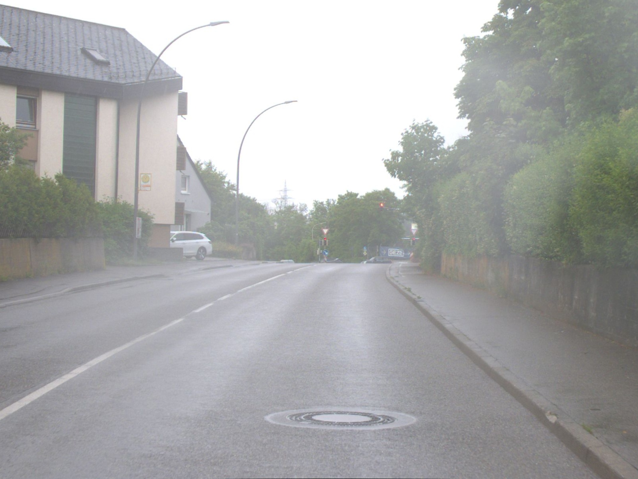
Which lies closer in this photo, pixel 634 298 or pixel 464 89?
pixel 634 298

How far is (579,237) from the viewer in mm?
18907

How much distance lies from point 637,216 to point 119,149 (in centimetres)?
4733

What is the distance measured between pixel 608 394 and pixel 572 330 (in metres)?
6.86

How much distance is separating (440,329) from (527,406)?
8770 mm

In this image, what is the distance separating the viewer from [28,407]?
36.6ft

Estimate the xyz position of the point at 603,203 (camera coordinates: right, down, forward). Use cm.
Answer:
(340, -43, 1627)

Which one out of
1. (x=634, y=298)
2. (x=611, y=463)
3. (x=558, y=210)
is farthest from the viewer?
(x=558, y=210)

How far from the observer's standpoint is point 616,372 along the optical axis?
42.3 ft

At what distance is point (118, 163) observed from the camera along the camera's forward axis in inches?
2385

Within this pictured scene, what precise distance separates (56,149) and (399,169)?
61.8ft

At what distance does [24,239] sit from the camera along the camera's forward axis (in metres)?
34.5

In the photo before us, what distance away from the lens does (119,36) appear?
6614cm

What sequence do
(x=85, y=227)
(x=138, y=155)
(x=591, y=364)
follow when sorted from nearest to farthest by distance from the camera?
1. (x=591, y=364)
2. (x=85, y=227)
3. (x=138, y=155)

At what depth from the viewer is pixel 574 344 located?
15.8 m

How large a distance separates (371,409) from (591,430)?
2344 millimetres

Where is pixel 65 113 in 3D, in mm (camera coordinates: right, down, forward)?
(-10780, -5291, 58131)

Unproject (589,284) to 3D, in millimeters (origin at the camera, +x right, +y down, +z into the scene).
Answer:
(3718, 620, 18793)

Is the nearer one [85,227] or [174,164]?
[85,227]

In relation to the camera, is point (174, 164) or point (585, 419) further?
point (174, 164)

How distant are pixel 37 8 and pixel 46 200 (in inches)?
1141

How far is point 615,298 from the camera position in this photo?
16.9 meters

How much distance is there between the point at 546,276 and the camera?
22.9 metres
